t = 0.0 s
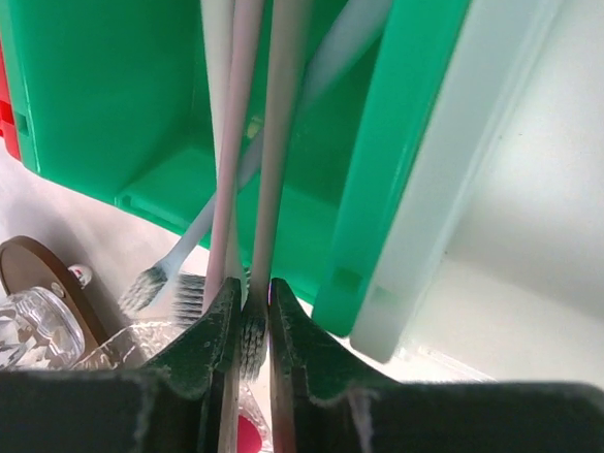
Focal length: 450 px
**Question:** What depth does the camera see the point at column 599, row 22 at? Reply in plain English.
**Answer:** 123 mm or so.

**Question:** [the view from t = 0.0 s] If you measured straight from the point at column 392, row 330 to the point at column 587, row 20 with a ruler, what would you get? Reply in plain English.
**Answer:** The distance is about 98 mm.

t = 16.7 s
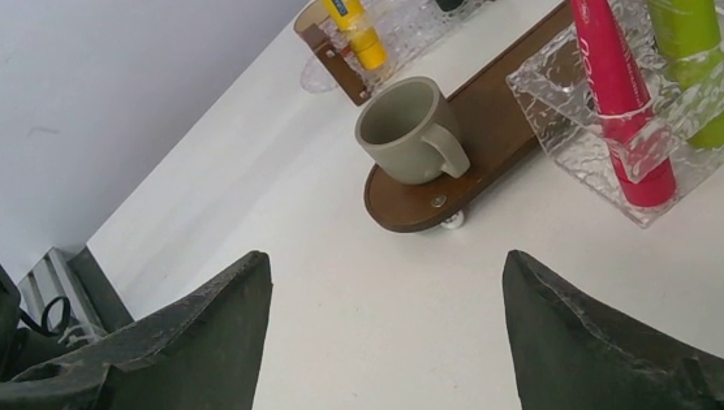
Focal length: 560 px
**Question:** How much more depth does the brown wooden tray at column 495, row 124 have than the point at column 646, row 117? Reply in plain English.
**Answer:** That's about 133 mm.

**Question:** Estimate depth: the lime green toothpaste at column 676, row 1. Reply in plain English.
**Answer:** Approximately 248 mm.

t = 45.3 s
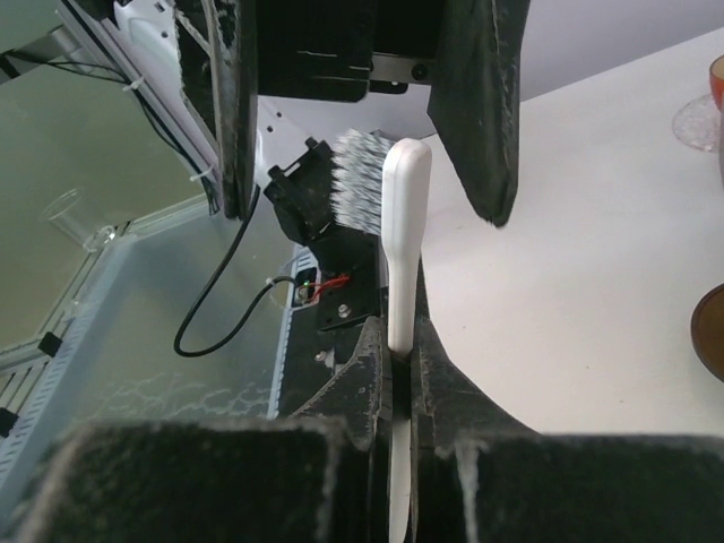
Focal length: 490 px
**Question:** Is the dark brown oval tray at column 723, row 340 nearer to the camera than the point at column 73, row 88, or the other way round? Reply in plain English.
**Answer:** The dark brown oval tray at column 723, row 340 is closer to the camera.

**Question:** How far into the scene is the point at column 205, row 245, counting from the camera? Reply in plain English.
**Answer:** 779 mm.

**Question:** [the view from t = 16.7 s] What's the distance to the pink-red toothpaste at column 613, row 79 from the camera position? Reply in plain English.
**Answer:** Somewhere near 256 mm.

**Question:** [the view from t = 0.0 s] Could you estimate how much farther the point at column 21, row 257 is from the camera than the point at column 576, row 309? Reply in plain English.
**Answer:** Just about 136 mm.

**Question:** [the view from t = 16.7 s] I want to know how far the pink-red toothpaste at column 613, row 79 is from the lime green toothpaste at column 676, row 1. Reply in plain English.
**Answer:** Estimated: 45 mm.

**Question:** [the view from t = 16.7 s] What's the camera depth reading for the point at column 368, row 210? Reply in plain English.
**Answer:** Maybe 421 mm.

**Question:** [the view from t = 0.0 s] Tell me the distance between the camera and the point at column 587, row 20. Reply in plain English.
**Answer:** That's 124 mm.

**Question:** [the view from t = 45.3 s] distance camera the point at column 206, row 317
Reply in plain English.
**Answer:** Somewhere near 634 mm.

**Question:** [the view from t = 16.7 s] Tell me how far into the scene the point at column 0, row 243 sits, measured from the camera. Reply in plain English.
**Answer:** It's roughly 773 mm from the lens.

